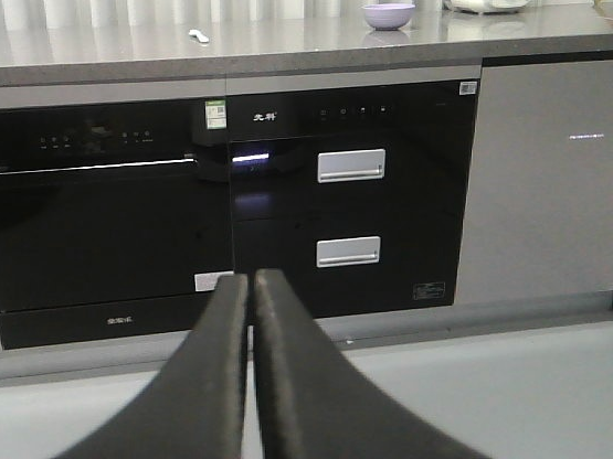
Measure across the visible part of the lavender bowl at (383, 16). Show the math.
Physical size ≈ 11.7 cm
Edges: (363, 16), (411, 16)
Size in the image = 411 - 363 = 48 px
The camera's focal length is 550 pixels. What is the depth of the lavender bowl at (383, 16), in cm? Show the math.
Distance = focal length × physical size / size in the image = 550 × 11.7 / 48 = 134.1 cm
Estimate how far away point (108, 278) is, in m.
1.331
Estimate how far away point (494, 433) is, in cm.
122.9
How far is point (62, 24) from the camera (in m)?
1.746
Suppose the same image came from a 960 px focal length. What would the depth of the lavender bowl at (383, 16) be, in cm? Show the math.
Distance = focal length × physical size / size in the image = 960 × 11.7 / 48 = 234.0 cm
